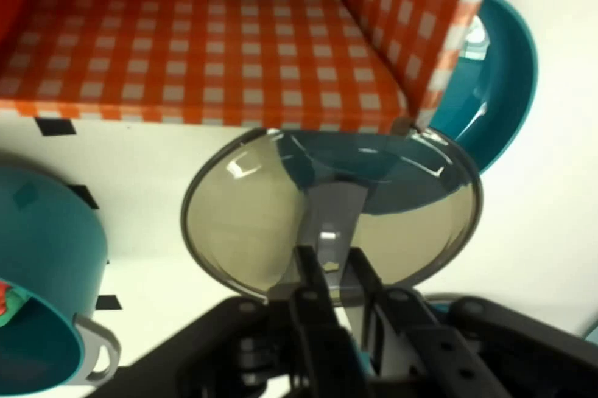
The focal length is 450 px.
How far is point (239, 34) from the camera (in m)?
0.15
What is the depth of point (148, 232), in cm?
28.3
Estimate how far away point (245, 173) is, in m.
0.15
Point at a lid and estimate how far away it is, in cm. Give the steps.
Position in the image: (388, 189)
Edges: (182, 214), (479, 214)
Size in pixels = 479 - 182 = 297 px
Physical size ≈ 10.7 cm
Distance from the camera = focal length × physical size / size in pixels = 450 × 10.7 / 297 = 16.2 cm
